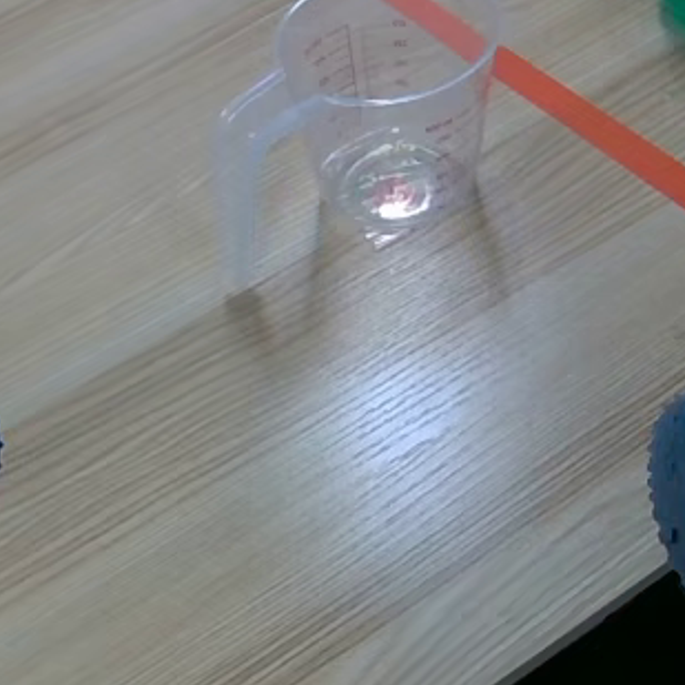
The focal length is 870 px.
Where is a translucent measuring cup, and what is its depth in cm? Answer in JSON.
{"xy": [384, 103], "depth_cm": 32.5}
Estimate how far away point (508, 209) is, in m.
0.393
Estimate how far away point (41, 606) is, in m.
0.327
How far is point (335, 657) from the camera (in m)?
0.295
